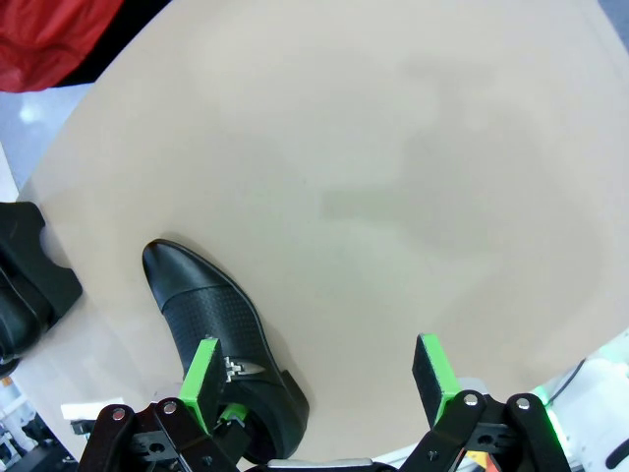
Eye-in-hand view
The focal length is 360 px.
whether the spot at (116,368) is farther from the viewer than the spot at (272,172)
Yes.
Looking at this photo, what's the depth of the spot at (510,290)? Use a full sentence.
The z-distance from the camera to the spot at (510,290) is 0.319m.
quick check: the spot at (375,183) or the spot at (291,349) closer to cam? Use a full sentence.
In the comparison between the spot at (375,183) and the spot at (291,349), the closer to the camera is the spot at (375,183).
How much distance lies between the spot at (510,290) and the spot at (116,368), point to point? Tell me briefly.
Straight-line distance, the spot at (510,290) to the spot at (116,368): 0.538m.
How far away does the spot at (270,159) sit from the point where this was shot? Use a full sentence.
From where the picture was taken, the spot at (270,159) is about 0.336m away.
